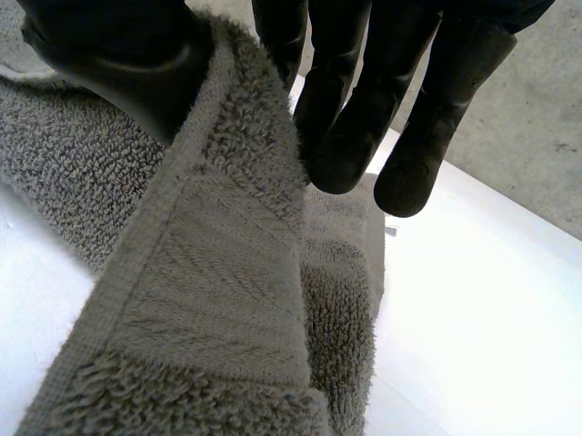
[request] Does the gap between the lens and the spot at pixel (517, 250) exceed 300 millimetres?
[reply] yep
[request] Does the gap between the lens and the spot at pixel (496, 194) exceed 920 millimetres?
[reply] nope
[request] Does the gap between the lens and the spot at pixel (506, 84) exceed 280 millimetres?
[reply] yep
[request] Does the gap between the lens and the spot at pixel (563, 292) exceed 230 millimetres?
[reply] yep
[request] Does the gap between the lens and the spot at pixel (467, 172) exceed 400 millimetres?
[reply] yep
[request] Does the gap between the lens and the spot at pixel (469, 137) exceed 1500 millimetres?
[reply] nope
